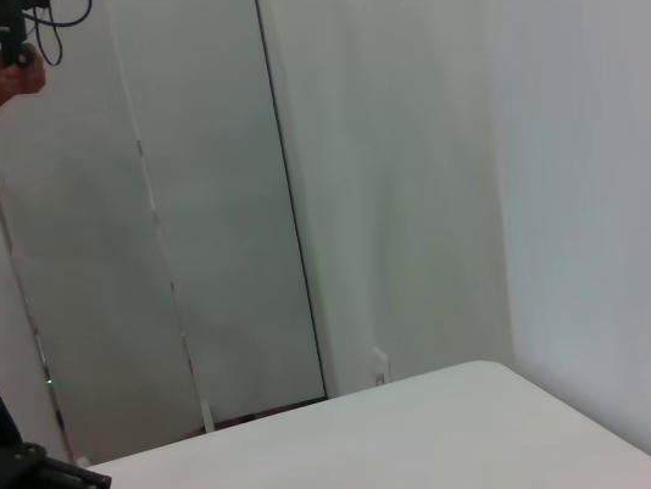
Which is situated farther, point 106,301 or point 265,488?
point 106,301

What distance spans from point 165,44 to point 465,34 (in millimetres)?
1103

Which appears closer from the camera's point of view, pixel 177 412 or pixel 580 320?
pixel 580 320

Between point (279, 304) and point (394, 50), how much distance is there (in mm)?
1003

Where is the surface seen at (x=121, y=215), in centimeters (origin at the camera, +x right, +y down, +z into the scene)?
(-49.0, -7.0, 178.7)

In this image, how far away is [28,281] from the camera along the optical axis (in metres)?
1.775

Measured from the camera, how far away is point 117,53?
5.659 ft

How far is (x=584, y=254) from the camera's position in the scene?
2.081ft

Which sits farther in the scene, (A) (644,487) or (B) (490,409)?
(B) (490,409)

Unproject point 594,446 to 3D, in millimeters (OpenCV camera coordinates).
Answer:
(214, 161, 587)

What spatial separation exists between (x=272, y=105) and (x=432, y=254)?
0.936 meters

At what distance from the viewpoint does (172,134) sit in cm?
177.6

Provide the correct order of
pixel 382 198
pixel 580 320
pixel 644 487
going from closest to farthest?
1. pixel 644 487
2. pixel 580 320
3. pixel 382 198

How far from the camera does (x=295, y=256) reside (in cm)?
186.7

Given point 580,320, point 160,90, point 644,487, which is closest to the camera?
point 644,487

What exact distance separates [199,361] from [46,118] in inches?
26.99

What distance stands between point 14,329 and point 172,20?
0.800m

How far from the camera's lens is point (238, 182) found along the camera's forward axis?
5.966 feet

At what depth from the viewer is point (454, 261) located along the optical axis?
2.981ft

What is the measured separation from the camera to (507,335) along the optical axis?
0.797 meters

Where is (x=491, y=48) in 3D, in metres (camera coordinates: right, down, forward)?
(0.166, -0.196, 0.742)

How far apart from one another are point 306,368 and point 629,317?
1391mm

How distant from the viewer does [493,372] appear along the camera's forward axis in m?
0.741
